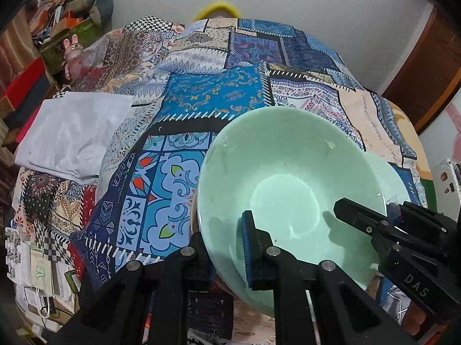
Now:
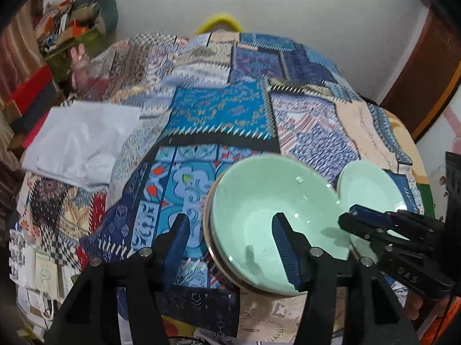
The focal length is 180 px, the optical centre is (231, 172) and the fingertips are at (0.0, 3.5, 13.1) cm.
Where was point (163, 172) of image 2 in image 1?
[151, 163]
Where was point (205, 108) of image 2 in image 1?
[199, 93]
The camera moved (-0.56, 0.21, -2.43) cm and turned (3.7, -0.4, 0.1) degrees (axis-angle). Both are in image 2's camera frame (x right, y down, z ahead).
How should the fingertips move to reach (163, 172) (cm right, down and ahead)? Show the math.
In image 1: (151, 163)
Lens distortion: too large to triangulate
Estimated depth ≈ 23.8 cm
Right of the camera ≈ -9.5 cm
Down from the camera ≈ 0.1 cm
Offset = (right, down, depth) - fingertips = (-9.5, 0.1, 23.8) - (0.0, 3.5, 13.1) = (-9.5, -3.4, 10.7) cm
Between the fingers? no
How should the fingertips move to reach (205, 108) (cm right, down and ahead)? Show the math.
In image 1: (199, 93)
Lens distortion: small
Corrected for the turn = (199, 93) rotated by (-3.7, 0.4, -0.1) degrees = (201, 107)
Disparity in x = 201 - 205 = -4 px, too small to triangulate
Estimated depth ≈ 31.1 cm
Right of the camera ≈ -4.7 cm
Down from the camera ≈ -11.6 cm
Offset = (right, down, depth) - fingertips = (-4.7, -11.6, 31.1) - (0.0, 3.5, 13.1) = (-4.7, -15.1, 18.0) cm
Between the fingers? no
